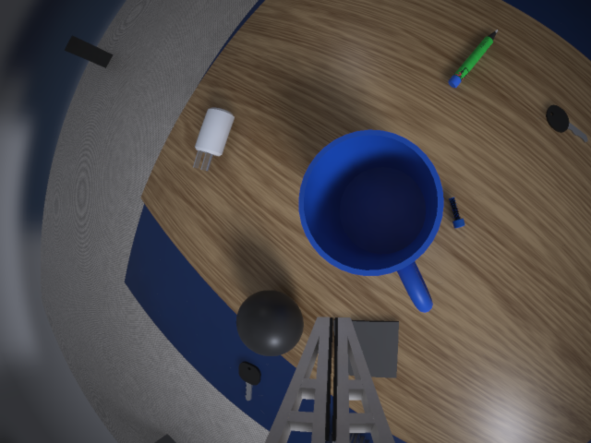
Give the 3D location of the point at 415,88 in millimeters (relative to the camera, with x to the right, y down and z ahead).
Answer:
(100, -116, 186)

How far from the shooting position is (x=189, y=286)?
287 mm

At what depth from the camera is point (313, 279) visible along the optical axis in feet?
0.726

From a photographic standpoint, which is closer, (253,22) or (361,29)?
(361,29)

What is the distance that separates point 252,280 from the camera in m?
0.247

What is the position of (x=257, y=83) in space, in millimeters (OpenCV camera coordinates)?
(-45, -148, 252)

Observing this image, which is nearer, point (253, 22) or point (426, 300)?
point (426, 300)

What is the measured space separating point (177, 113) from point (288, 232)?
1.472 metres

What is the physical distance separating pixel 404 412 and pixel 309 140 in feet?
0.887

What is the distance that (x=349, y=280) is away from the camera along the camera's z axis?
0.208m

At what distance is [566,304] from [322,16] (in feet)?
1.239

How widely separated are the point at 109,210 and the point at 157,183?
1.862 metres

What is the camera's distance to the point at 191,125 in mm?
290

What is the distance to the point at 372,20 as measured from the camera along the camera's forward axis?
0.201 metres

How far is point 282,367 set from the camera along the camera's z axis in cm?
23.6

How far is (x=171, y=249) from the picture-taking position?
0.301m

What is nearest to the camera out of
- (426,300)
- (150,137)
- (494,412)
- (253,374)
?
(426,300)

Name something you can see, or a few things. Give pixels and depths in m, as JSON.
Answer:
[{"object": "pen", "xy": [472, 60], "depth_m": 0.156}, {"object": "mug", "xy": [373, 207], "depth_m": 0.197}, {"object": "plug", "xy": [212, 136], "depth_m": 0.240}, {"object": "tile", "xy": [378, 346], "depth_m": 0.194}, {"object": "ball", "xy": [270, 323], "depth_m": 0.180}, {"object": "bolt", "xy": [456, 214], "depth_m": 0.168}]
